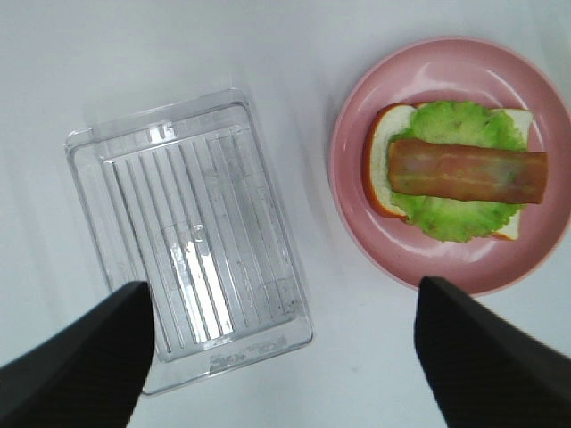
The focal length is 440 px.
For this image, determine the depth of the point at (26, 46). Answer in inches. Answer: ~14.0 in
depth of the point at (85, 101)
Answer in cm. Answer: ~36.0 cm
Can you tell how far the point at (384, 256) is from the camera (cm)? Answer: ~36.9 cm
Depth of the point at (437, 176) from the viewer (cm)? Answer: ~34.4 cm
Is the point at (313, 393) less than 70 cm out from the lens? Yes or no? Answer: Yes
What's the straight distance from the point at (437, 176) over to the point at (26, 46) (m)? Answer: ~0.343 m
